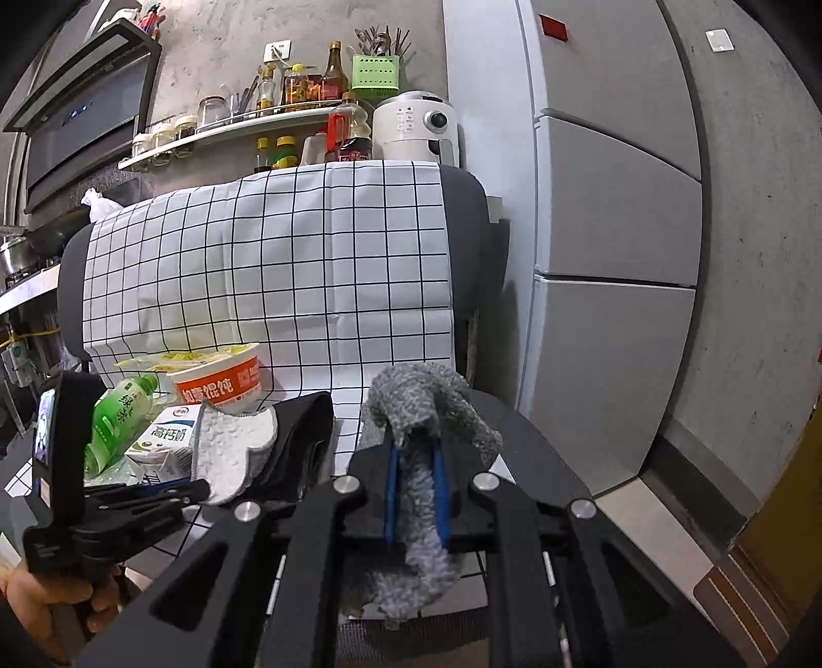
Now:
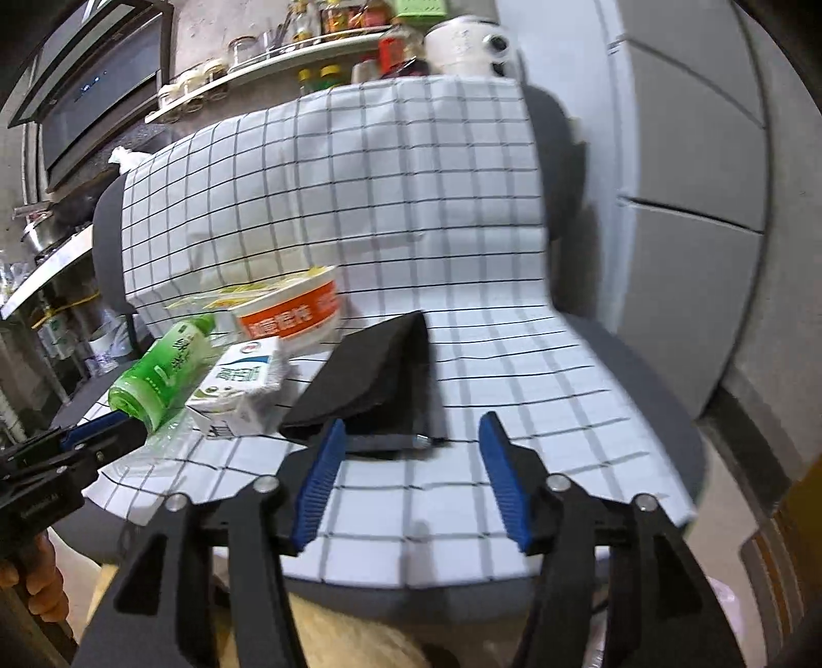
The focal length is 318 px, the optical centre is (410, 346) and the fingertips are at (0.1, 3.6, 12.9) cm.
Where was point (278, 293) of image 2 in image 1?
[205, 367]
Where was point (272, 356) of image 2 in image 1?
[196, 422]
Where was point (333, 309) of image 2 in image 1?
[253, 383]
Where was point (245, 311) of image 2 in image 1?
[179, 379]
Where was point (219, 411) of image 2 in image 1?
[150, 463]
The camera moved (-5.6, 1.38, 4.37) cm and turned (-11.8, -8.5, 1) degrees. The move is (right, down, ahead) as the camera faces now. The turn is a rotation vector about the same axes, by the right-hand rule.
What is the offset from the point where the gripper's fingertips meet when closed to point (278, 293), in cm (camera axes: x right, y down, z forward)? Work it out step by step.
In image 1: (205, 367)
Lens distortion: too large to triangulate
Estimated depth ≈ 30.0 cm
Right of the camera ≈ -13.4 cm
Down from the camera ≈ -5.4 cm
Offset = (right, down, depth) - fingertips = (-13.4, -5.4, 30.0) - (0.1, 3.6, 12.9) = (-13.5, -9.0, 17.1) cm
If I closed now, would that point be between the fingertips? no
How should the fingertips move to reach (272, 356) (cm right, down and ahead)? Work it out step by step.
In image 1: (196, 422)
Lens distortion: too large to triangulate
Estimated depth ≈ 27.5 cm
Right of the camera ≈ -12.8 cm
Down from the camera ≈ 0.9 cm
Offset = (right, down, depth) - fingertips = (-12.8, 0.9, 27.5) - (0.1, 3.6, 12.9) = (-12.9, -2.7, 14.6) cm
If I closed now, would that point be between the fingertips? no
